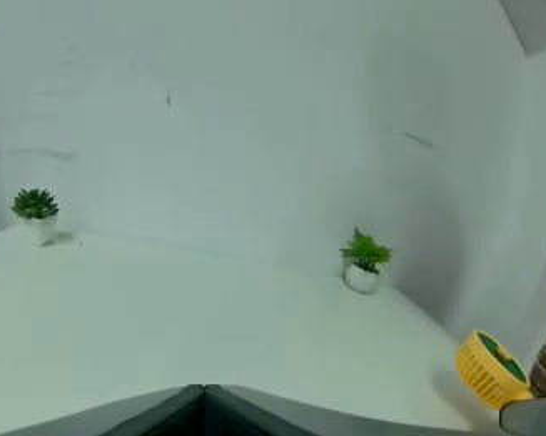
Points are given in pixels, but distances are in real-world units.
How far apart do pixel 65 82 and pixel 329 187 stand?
0.50 m

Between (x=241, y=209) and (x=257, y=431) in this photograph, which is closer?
(x=257, y=431)

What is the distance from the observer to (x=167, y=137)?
1.281ft

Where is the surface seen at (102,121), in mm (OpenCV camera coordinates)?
(-272, -177, 358)

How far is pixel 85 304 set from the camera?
190 mm

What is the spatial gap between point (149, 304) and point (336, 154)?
386 mm

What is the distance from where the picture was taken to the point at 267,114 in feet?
1.38

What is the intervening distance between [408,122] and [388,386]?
45.1 cm

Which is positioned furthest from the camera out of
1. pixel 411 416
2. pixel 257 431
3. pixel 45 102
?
pixel 45 102

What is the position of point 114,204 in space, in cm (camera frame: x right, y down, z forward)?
(-27.1, -3.2, 38.4)

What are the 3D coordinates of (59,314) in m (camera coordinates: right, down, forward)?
(-0.189, 0.084, 0.162)

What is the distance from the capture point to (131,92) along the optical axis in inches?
14.28

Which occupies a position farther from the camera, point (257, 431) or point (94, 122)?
point (94, 122)

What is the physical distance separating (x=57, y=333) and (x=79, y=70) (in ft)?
1.42

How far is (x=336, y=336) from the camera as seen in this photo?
0.925 feet

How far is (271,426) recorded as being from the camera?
0.07 m

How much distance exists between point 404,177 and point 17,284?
63.2cm

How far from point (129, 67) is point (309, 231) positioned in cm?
42.0

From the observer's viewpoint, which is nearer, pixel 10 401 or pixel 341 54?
pixel 10 401

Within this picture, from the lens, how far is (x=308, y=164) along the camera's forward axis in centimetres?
45.1

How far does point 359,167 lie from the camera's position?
1.554ft

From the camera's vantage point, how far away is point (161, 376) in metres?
0.15

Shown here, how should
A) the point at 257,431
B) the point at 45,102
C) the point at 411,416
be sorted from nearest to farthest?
the point at 257,431, the point at 411,416, the point at 45,102
